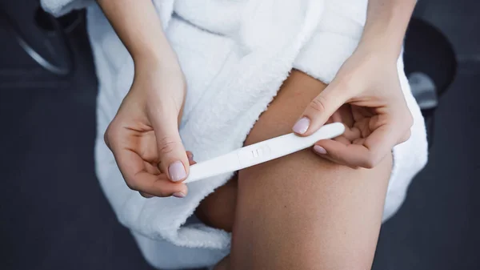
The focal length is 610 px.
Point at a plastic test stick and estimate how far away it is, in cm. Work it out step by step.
Position in the image: (260, 153)
Edge pixels: (183, 182), (343, 127)
Apparent span = √((343 - 183)² + (182 - 127)²) = 169 px
Actual span ≈ 12.8 cm
Depth = focal length × actual span / apparent span = 610 × 12.8 / 169 = 46.2 cm
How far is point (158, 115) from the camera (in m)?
0.479
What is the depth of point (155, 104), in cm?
48.5
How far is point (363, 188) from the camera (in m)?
0.477
